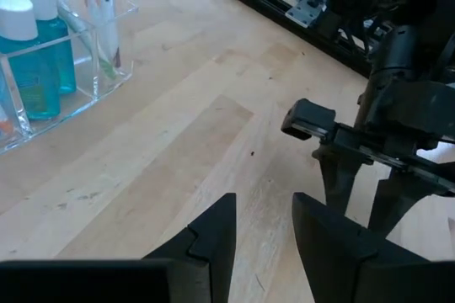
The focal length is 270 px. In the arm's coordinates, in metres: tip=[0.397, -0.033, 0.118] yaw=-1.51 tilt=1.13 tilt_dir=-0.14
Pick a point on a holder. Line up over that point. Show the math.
Holder: at (1, 129)
Spot straight below the gripper: (187, 286)
Gap right in the image ≈ -0.154 m
Gap up in the image ≈ 0.086 m
Image right, in the arm's axes = (cos(yaw), sin(yaw)) = (cos(-1.51), sin(-1.51)) = (0.061, -0.998)
Image up, in the arm's axes = (-sin(yaw), cos(yaw)) = (0.998, 0.061)
Move = gap right × image right + gap up × image up = -0.154 × (0.061, -0.998) + 0.086 × (0.998, 0.061) = (0.076, 0.159) m
New position = tip + move = (0.397, -0.033) + (0.076, 0.159) = (0.473, 0.126) m
Length of the move = √(0.076² + 0.159²) = 0.176 m
Lined up already (within 0.02 m)? 0.176 ≥ 0.02, so no
